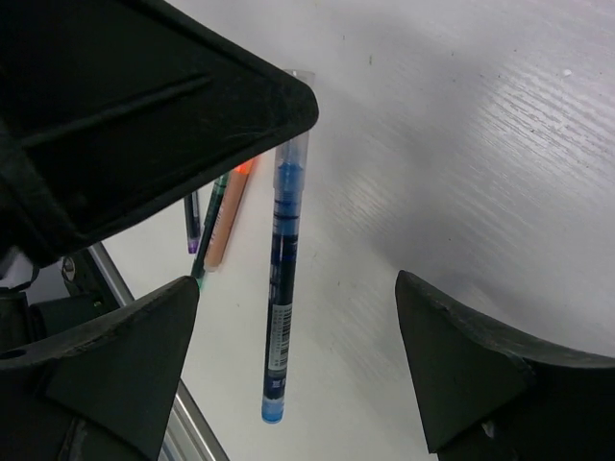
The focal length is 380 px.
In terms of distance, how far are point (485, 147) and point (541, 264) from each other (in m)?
0.05

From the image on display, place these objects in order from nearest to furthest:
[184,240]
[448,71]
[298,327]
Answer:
1. [448,71]
2. [298,327]
3. [184,240]

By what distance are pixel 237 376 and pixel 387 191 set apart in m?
0.18

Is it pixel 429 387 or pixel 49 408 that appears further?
pixel 429 387

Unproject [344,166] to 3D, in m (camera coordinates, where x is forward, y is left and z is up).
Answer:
(0.202, -0.019, 0.035)

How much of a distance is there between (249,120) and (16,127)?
2.10 inches

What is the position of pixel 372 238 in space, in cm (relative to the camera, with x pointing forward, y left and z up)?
(19.5, -3.2, -0.3)

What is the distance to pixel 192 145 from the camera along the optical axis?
0.324 feet

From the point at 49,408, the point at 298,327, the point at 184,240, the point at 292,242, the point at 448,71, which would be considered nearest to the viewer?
the point at 49,408

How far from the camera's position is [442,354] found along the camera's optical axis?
0.327 feet

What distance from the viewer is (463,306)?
4.09 inches

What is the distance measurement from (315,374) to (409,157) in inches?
5.39

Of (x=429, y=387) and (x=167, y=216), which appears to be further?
(x=167, y=216)

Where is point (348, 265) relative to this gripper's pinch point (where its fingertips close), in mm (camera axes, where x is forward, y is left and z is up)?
(57, -26, 2)

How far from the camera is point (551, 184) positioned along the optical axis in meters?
0.14

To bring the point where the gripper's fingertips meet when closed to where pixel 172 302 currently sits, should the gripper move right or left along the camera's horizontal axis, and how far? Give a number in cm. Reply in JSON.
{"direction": "left", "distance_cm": 3.9}

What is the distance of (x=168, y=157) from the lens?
0.10m

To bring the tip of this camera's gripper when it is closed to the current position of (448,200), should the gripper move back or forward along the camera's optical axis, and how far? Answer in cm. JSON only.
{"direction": "forward", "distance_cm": 1.9}

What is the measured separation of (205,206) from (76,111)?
204 mm

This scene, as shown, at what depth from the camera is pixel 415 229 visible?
179 millimetres

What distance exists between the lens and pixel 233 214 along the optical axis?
10.23 inches

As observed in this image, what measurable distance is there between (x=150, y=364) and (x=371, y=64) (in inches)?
6.44

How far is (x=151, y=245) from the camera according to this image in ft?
1.13

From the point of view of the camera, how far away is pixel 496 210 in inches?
6.12

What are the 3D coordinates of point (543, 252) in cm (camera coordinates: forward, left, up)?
(14.6, -9.1, -0.7)

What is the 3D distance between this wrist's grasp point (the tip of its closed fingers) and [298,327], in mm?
93

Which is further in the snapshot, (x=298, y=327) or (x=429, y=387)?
(x=298, y=327)
